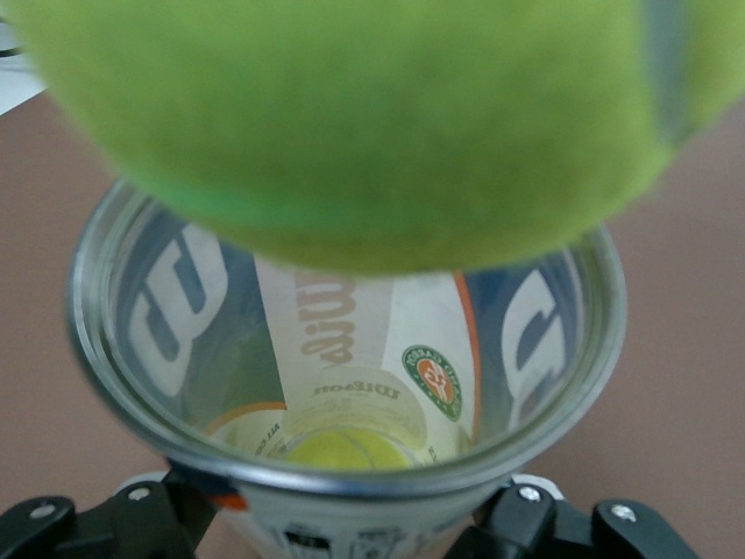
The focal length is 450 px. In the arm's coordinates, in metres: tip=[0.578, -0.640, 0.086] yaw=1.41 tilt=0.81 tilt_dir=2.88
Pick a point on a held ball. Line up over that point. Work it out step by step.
Held ball: at (373, 117)
Spot straight below the gripper: (342, 516)
Offset right in the image ~ 0.000 m
Offset up in the image ~ 0.018 m
Image right, in the arm's axes = (cos(yaw), sin(yaw)) = (cos(1.41), sin(1.41)) = (0.160, 0.987)
Image up, in the arm's axes = (-sin(yaw), cos(yaw)) = (-0.987, 0.160)
Move = offset right * image right + offset up * image up = 0.000 * (0.160, 0.987) + 0.018 * (-0.987, 0.160) = (-0.018, 0.003) m
New position = tip + move = (0.578, -0.640) + (-0.018, 0.003) = (0.560, -0.637) m
Length of the move = sqrt((-0.018)**2 + 0.003**2) = 0.018 m
Lined up already (within 0.02 m)? 0.018 < 0.02, so yes
